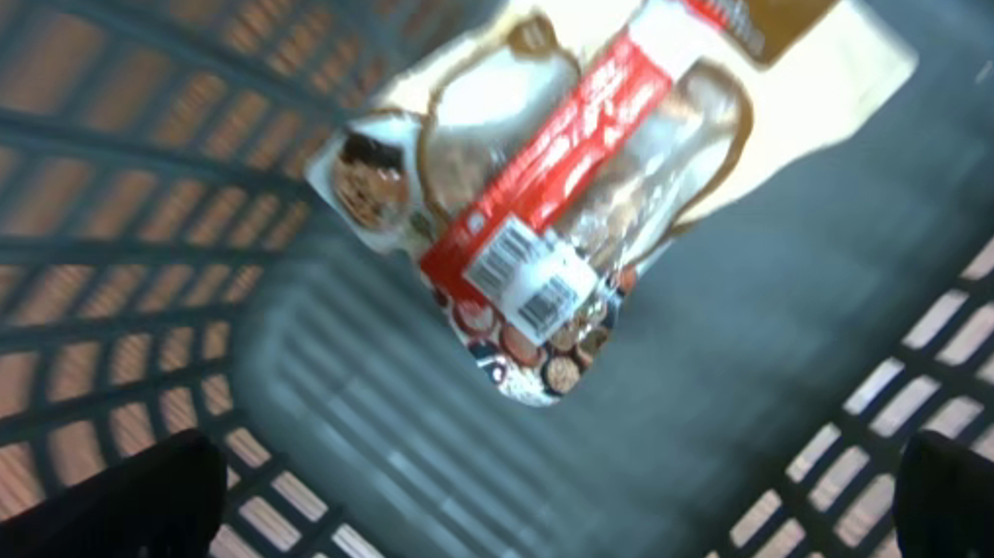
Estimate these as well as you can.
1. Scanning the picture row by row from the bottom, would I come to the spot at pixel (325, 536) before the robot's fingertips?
Yes.
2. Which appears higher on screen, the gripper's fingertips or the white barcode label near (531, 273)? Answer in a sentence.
In the camera image, the white barcode label near (531, 273) appears higher than the gripper's fingertips.
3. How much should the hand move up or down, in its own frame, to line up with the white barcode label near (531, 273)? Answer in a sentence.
The gripper's vertical error to the white barcode label near (531, 273), expressed in its own frame, is 51 millimeters down.
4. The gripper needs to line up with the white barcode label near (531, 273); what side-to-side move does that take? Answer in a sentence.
Centering the tool tip on the white barcode label near (531, 273) calls for a sideways translation of 6 millimeters left.
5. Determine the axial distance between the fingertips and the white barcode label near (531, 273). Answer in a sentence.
The approach-axis offset between the TCP and the white barcode label near (531, 273) is 154 millimeters.
